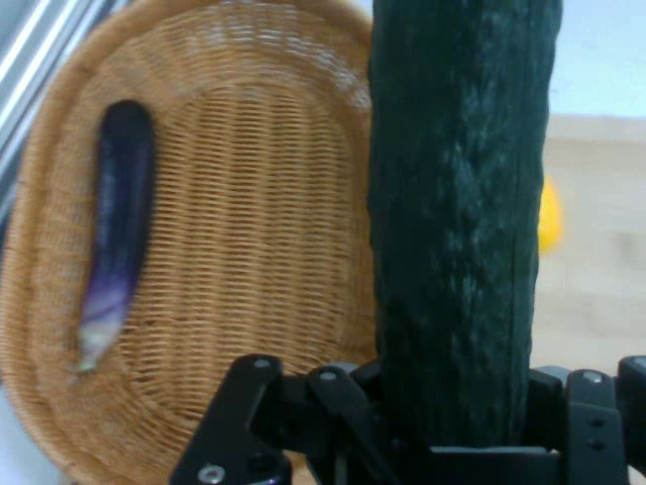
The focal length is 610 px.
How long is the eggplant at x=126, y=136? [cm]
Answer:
17.9 cm
